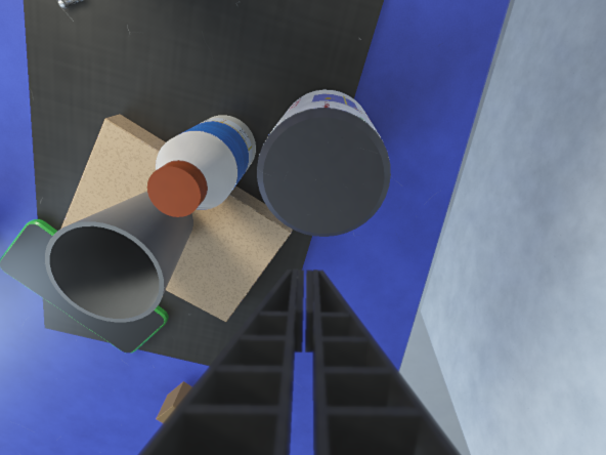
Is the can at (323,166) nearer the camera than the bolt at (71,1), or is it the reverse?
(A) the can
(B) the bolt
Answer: (A) the can
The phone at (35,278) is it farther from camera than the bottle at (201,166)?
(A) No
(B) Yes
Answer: (B) Yes
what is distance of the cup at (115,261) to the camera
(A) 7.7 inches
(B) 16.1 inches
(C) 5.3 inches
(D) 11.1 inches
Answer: (D) 11.1 inches
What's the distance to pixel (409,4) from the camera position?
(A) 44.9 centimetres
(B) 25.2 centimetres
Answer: (B) 25.2 centimetres
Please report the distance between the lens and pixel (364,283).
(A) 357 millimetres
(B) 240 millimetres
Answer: (A) 357 millimetres
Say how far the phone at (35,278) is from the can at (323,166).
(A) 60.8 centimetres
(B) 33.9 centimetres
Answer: (B) 33.9 centimetres
